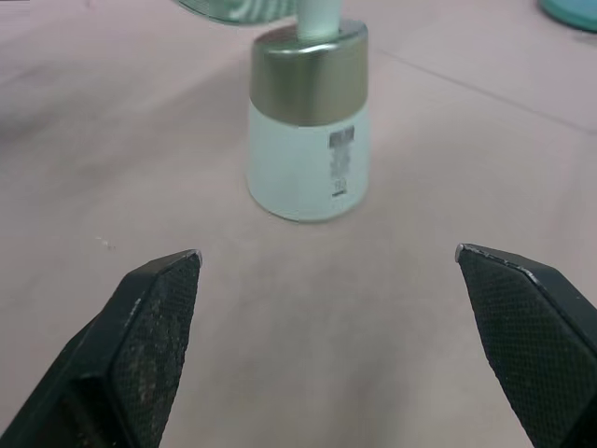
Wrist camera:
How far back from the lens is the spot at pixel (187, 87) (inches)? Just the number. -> 12.1
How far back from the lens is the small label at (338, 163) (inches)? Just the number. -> 7.9
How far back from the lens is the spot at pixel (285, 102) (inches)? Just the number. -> 7.0
